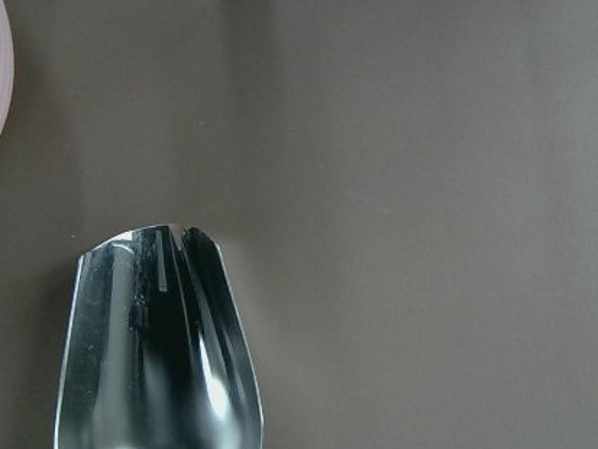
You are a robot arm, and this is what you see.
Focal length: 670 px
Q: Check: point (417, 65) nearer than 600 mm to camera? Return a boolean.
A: true
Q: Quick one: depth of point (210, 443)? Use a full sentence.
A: Seen from the camera, point (210, 443) lies at a depth of 319 mm.
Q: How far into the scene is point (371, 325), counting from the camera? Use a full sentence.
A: The estimated depth of point (371, 325) from the camera is 342 mm.
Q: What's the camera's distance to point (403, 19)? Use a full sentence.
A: From the lens, point (403, 19) is about 339 mm away.
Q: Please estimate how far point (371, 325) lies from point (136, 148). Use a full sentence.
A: The 3D distance between point (371, 325) and point (136, 148) comes to 152 mm.
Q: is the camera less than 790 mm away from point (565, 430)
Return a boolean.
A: true
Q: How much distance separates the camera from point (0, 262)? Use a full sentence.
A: In camera coordinates, point (0, 262) has a depth of 359 mm.
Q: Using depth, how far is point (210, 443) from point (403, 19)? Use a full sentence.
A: Point (210, 443) and point (403, 19) are 230 mm apart.
